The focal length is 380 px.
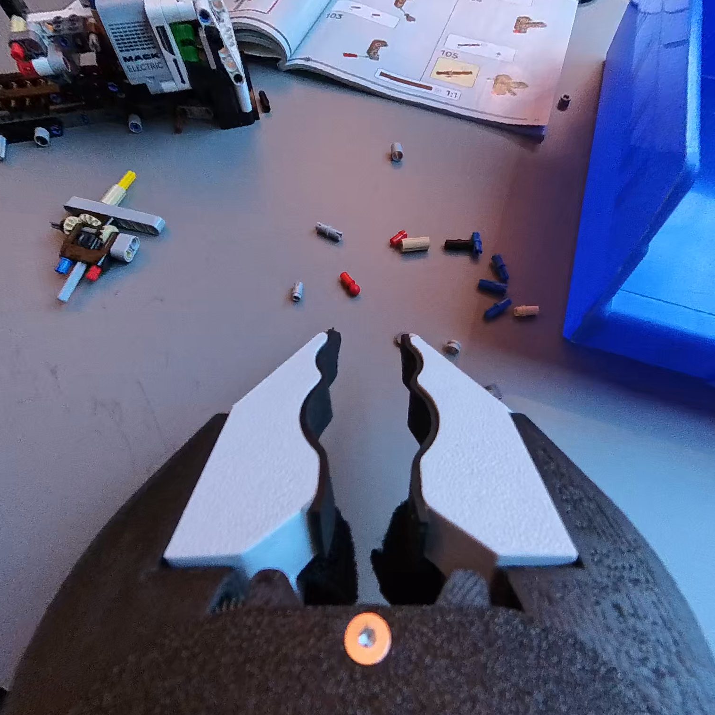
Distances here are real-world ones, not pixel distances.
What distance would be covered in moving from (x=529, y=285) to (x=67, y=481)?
25.0 centimetres

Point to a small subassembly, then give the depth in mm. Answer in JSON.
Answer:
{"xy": [103, 233], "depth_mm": 215}

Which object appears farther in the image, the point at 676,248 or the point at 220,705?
the point at 676,248

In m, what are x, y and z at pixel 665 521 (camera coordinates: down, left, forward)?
(0.074, -0.139, 0.160)

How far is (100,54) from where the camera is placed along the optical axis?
9.22 inches

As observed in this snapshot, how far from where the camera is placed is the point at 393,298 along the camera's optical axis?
212mm

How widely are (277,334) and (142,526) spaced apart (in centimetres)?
14.1

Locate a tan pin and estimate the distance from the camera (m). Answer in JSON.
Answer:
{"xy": [414, 244], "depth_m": 0.219}

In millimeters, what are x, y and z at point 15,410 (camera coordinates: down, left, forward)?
(25, 160, 186)

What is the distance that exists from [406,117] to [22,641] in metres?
0.345

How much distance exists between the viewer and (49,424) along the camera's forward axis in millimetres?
183

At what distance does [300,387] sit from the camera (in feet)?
0.340

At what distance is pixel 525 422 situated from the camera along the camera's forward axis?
89 millimetres

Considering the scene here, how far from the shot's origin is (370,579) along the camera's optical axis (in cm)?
15.3

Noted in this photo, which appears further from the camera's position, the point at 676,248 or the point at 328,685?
the point at 676,248

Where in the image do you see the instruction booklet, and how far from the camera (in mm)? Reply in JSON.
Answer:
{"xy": [411, 32], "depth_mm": 309}

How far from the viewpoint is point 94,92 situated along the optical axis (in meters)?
0.256

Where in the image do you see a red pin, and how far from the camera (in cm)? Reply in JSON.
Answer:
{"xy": [349, 283], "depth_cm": 20.9}

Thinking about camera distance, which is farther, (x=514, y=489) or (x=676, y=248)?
(x=676, y=248)

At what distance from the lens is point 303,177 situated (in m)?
0.250

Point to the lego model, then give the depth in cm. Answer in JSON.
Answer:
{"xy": [142, 37], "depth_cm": 22.0}

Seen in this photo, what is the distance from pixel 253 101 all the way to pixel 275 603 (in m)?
0.304
